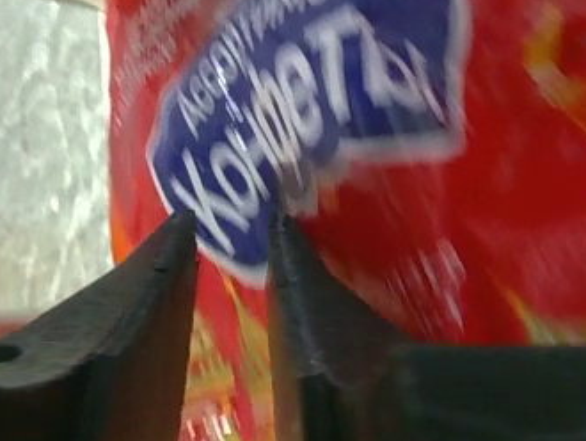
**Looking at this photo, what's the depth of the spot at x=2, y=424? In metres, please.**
0.047 m

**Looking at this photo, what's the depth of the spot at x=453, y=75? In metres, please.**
0.128 m

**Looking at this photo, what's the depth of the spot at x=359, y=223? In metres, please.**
0.138 m

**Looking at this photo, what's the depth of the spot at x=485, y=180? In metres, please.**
0.127 m

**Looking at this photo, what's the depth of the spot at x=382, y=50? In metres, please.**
0.133 m

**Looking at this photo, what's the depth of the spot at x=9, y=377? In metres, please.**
0.063 m

